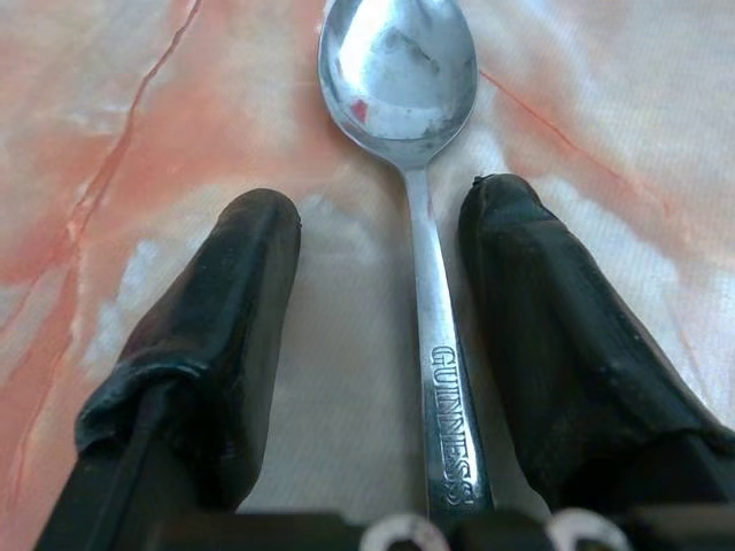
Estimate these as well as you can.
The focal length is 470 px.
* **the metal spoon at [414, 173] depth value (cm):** 11.0
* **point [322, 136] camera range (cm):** 11.9
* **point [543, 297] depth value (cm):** 6.5
